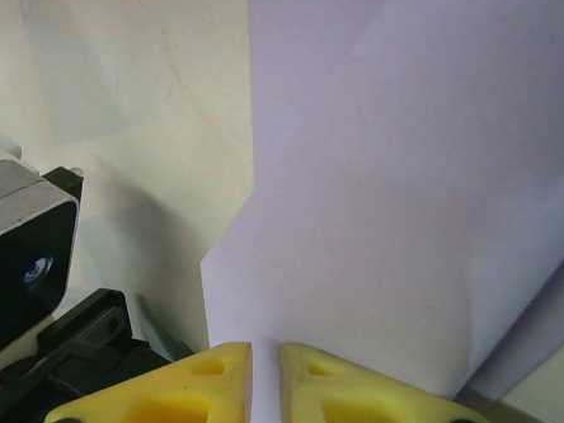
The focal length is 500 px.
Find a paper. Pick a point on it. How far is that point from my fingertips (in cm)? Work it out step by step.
Where the fingertips would meet: pixel (267, 365), depth ≈ 9.4 cm
Paper: pixel (493, 107), depth ≈ 6.1 cm
Ahead = object depth − fingertip depth = 6.1 − 9.4 = -3.3 cm
Right of the fingertips ≈ 2.7 cm
Down from the fingertips ≈ -4.3 cm
Total distance = √(ahead² + right² + down²) = √((-3.3)² + 2.7² + (-4.3)²) = 6.1 cm
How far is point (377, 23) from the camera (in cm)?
7.1
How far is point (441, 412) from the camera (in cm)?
6.6
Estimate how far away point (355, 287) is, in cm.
8.4
